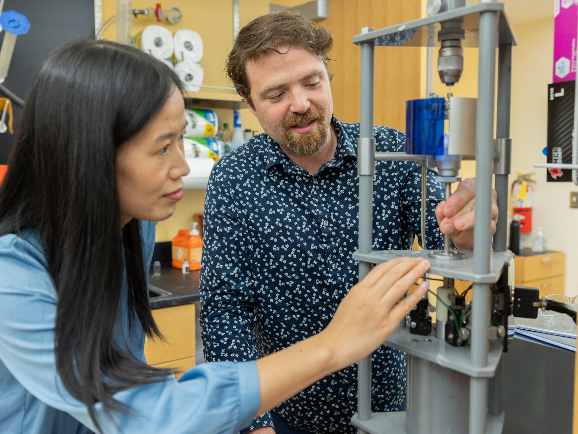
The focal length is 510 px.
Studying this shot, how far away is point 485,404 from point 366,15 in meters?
2.16

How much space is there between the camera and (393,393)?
118cm

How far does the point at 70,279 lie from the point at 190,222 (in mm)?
1923

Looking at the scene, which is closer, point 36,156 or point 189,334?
point 36,156

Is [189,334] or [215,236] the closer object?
[215,236]

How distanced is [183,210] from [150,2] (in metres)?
1.01

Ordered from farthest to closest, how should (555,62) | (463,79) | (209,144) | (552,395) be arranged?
(463,79), (209,144), (552,395), (555,62)

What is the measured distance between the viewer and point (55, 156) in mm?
713

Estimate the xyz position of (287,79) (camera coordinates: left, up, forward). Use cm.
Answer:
(0, 30, 113)

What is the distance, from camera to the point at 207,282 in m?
1.12

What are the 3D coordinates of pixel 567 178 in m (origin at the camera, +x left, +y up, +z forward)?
(-0.38, 0.05, 0.70)

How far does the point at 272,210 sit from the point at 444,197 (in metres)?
0.39

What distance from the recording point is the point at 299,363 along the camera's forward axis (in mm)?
671

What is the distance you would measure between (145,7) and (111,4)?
0.17m

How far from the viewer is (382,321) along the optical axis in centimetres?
69

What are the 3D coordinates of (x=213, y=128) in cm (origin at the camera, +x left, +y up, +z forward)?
(36, 43, 242)

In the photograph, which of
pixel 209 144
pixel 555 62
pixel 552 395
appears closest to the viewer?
pixel 555 62

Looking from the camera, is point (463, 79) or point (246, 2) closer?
point (246, 2)

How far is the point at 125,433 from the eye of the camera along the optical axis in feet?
2.11

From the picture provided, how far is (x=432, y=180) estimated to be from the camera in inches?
47.0

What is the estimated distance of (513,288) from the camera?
0.79 m

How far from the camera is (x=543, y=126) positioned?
3.93 metres

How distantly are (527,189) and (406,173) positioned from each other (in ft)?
10.9
